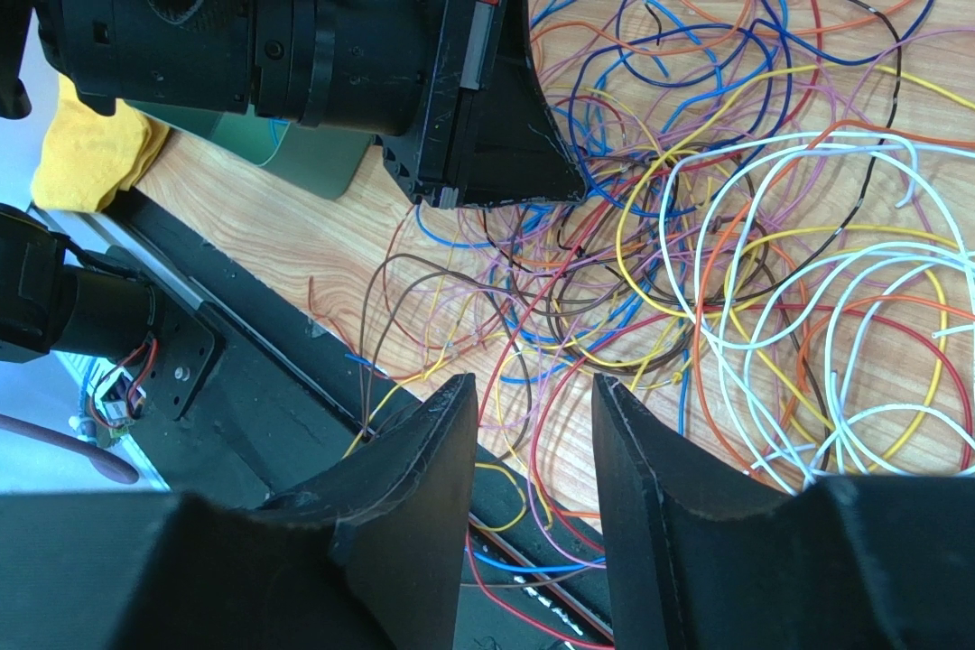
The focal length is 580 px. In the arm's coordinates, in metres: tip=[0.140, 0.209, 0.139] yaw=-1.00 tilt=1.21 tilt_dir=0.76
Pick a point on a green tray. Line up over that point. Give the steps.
Green tray: at (310, 156)
Where the gripper would land: (664, 431)
Offset right in the image ≈ -0.197 m
Offset up in the image ≈ 0.174 m
Image right, in the arm's axes = (cos(yaw), sin(yaw)) = (cos(-1.00), sin(-1.00)) = (0.540, -0.841)
Image up, in the arm's axes = (-sin(yaw), cos(yaw)) = (0.841, 0.540)
Move = offset right × image right + offset up × image up = -0.197 × (0.540, -0.841) + 0.174 × (0.841, 0.540) = (0.040, 0.260) m
New position = tip + move = (0.140, 0.209) + (0.040, 0.260) = (0.180, 0.469) m
Length of the move = √(0.040² + 0.260²) = 0.263 m
Lined up to begin with (within 0.02 m)? 0.263 ≥ 0.02, so no
